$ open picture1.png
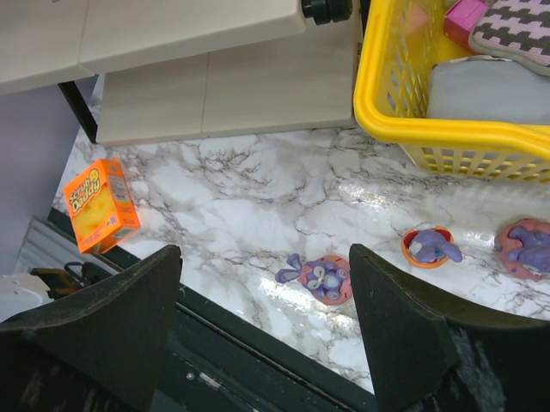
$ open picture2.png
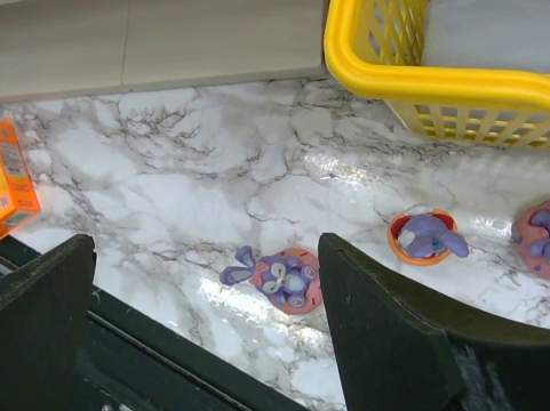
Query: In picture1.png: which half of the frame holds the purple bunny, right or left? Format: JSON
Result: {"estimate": "right"}
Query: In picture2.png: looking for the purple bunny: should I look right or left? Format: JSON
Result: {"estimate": "right"}
